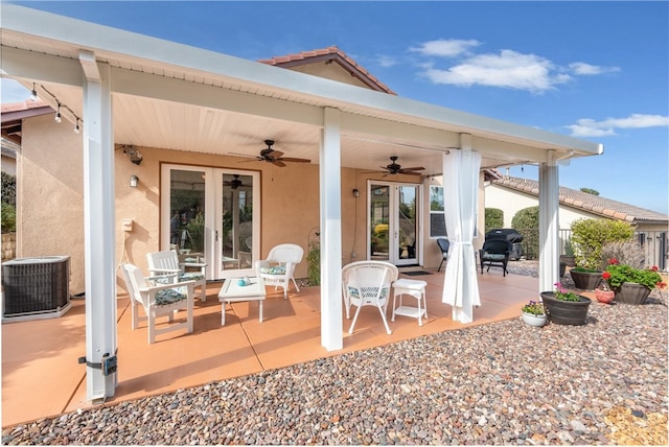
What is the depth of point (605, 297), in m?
5.68
